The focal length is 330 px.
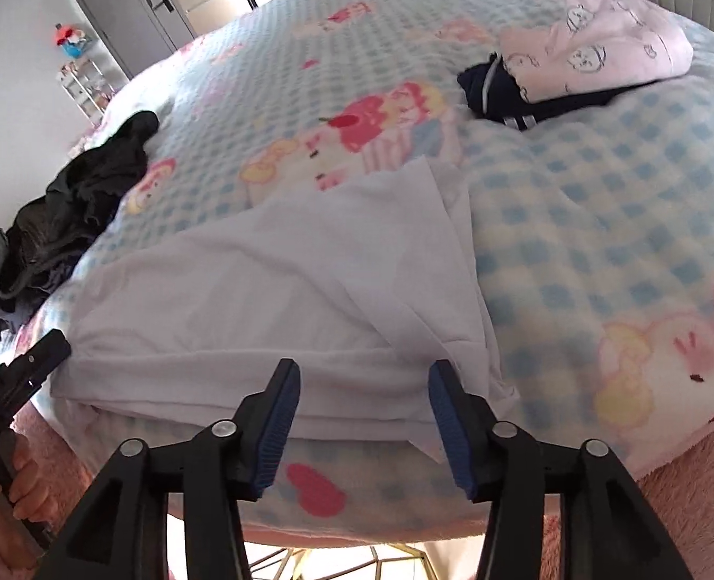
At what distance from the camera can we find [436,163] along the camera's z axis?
7.07 inches

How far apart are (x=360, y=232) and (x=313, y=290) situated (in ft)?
0.134

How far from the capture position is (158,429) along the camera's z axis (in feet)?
0.645

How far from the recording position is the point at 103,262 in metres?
0.324

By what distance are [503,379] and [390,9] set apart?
2.545ft

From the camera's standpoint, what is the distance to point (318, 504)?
0.501ft

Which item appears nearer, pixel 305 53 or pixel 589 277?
pixel 589 277

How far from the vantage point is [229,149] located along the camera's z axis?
14.23 inches

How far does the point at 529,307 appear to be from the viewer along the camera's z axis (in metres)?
0.140

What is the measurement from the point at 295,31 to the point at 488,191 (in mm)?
744

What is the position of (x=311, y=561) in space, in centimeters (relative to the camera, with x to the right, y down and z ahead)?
(-8.9, 52.1, 45.6)

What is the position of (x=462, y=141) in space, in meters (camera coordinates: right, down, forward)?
(0.082, -0.115, 0.226)

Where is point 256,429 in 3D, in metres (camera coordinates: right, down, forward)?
(-0.027, 0.037, 0.077)

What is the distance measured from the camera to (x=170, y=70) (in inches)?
32.31

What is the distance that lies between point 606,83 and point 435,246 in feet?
0.729

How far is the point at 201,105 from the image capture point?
1.769ft

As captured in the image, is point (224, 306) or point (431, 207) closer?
point (431, 207)

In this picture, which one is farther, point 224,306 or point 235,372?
point 224,306

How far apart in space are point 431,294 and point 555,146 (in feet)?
0.555

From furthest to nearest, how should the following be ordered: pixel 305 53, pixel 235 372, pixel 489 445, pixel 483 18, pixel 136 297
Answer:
pixel 305 53, pixel 483 18, pixel 136 297, pixel 235 372, pixel 489 445

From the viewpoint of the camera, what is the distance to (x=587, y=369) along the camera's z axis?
117 millimetres

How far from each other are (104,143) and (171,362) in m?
0.579

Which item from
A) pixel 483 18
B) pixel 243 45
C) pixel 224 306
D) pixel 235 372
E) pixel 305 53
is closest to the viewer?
pixel 235 372
